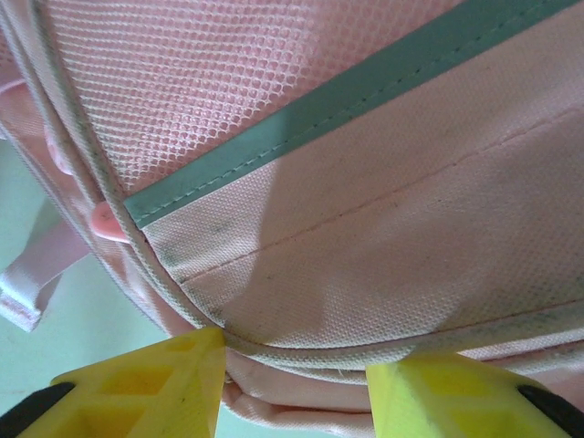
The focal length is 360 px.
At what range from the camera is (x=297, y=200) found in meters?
0.083

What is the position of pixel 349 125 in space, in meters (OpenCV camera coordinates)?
(0.013, -0.020, 0.076)

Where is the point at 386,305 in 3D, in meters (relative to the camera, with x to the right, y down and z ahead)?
(0.021, 0.019, 0.077)

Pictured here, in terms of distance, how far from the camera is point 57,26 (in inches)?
3.45

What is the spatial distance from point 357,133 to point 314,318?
43 millimetres

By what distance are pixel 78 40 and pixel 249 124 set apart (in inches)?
1.96

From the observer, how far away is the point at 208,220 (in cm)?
8.7

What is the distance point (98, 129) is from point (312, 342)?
0.075m

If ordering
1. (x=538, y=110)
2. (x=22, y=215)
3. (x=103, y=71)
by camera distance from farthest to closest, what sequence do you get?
1. (x=22, y=215)
2. (x=103, y=71)
3. (x=538, y=110)

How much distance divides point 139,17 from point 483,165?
0.272ft

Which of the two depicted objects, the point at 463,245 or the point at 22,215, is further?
the point at 22,215

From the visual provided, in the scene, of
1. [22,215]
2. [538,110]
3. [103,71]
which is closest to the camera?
[538,110]

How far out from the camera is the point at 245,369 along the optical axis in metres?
0.112

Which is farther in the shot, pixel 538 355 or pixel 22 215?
pixel 22 215

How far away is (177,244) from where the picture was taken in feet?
0.295

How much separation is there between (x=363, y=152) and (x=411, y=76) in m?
0.018

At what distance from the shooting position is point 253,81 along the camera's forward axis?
77 mm

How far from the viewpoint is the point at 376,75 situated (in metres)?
0.072

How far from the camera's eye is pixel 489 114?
6.9 cm

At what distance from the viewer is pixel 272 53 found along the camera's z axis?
75 millimetres

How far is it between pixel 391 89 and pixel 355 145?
0.043 feet

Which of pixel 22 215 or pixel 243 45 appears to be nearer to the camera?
pixel 243 45

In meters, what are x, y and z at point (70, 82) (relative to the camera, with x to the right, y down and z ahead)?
(-0.056, -0.035, 0.090)
